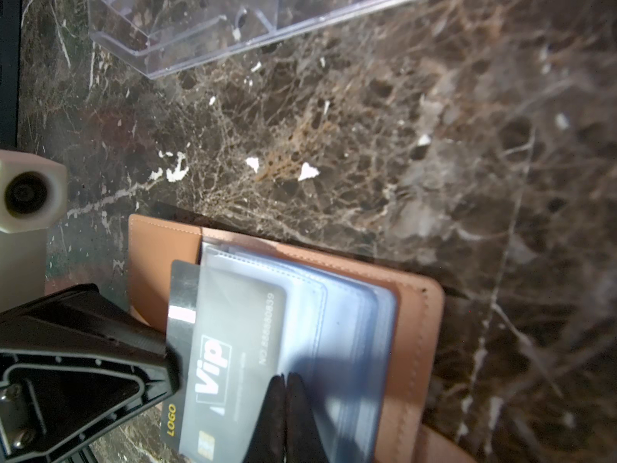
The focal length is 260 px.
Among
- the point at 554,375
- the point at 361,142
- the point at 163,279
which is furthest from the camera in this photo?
the point at 163,279

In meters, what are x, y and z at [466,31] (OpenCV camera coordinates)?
(0.041, -0.049, 0.074)

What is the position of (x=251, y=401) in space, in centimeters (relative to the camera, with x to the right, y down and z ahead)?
(-2.2, 6.0, 9.5)

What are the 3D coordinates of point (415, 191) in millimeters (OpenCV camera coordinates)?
(31, -11, 81)

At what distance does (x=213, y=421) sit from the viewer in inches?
4.00

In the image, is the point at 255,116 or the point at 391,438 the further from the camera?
the point at 255,116

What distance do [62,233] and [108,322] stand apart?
192 mm

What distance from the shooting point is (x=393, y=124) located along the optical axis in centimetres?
8.4

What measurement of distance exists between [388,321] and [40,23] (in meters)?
0.430

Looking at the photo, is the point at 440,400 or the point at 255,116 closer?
the point at 440,400

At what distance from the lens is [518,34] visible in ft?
0.228

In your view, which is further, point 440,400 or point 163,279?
point 163,279

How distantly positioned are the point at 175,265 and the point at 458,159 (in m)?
0.109

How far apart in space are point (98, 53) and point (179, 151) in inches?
5.38

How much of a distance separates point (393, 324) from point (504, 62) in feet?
0.227

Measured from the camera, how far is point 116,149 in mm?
175

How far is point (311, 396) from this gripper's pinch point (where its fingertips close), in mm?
12

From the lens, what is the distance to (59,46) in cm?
22.8

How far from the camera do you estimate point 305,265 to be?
0.309ft

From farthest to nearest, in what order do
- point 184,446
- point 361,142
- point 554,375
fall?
point 184,446
point 361,142
point 554,375

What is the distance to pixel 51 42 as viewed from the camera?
9.48 inches

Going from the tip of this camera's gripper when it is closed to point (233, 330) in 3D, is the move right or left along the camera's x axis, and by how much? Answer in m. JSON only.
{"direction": "left", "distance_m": 0.021}

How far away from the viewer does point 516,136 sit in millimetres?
70

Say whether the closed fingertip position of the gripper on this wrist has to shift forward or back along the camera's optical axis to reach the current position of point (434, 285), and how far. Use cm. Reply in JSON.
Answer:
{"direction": "back", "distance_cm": 1.8}

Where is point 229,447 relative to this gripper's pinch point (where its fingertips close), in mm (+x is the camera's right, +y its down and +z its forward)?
(-23, 28, 6)

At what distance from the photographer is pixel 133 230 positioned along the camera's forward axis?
0.140m

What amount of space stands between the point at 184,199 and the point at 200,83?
5.6 cm
